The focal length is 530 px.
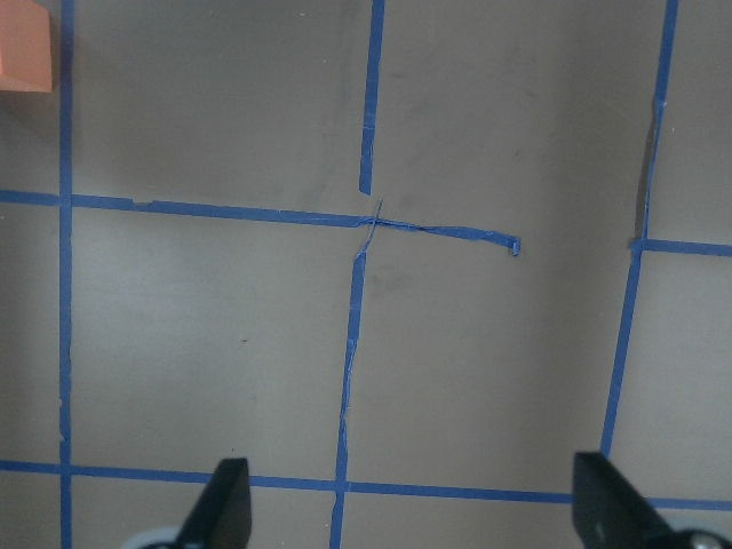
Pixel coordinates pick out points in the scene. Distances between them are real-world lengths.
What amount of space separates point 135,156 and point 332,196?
0.162 m

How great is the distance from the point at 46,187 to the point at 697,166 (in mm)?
538

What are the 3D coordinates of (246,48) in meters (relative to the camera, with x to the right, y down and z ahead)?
(-0.096, -0.180, 0.419)

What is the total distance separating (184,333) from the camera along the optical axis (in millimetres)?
452

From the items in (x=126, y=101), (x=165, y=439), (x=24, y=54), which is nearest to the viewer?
(x=24, y=54)

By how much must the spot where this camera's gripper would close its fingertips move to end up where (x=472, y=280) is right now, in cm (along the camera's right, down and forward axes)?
(7.8, -5.4, 29.3)

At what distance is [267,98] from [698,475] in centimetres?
51.0

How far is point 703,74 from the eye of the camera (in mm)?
433

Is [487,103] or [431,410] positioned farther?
[431,410]

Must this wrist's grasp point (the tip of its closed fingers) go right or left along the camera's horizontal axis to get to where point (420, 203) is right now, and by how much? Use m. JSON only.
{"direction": "right", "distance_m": 0.032}

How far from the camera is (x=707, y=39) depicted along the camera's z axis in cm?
42.8

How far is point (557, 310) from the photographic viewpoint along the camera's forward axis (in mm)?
460

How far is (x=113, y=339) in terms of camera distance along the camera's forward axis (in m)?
0.451

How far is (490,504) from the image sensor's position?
0.486 m

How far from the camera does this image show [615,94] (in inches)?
17.04

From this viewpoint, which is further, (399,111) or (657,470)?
(657,470)

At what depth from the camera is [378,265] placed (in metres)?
0.449

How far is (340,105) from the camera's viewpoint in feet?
1.405

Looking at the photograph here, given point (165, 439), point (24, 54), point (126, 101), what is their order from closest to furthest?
point (24, 54)
point (126, 101)
point (165, 439)

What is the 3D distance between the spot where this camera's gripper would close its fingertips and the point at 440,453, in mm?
336

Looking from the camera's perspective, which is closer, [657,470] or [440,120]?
[440,120]

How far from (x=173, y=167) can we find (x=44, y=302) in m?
0.159

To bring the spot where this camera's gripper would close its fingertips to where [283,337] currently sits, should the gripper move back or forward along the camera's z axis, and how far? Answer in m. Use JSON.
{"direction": "forward", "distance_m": 0.295}

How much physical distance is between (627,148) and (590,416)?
23.6cm

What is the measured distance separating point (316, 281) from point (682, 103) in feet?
1.105

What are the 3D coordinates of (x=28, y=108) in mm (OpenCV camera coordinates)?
(-271, -135, 422)

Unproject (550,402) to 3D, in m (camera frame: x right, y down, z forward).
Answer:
(0.163, 0.111, 0.473)
